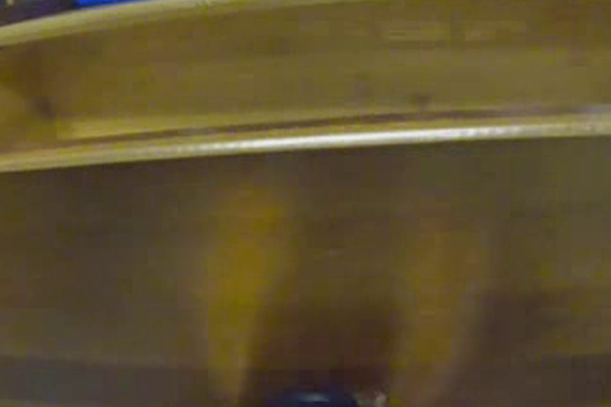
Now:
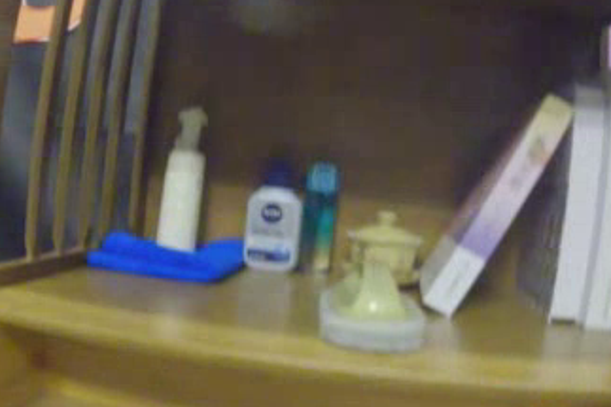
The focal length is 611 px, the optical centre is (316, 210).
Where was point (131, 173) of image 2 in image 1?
out of view
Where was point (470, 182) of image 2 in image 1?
out of view
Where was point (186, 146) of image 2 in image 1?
out of view
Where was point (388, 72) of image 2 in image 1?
out of view
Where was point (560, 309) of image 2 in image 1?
out of view
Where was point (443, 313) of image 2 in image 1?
out of view
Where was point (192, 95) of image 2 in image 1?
out of view
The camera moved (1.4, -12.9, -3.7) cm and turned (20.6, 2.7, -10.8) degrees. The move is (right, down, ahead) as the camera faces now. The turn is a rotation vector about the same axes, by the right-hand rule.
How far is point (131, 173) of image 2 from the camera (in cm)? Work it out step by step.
Match in image 1: out of view, so can't triangulate
Depth ≈ 72.7 cm
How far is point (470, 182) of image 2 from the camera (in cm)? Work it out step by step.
Match in image 1: out of view, so can't triangulate
Depth ≈ 68.7 cm
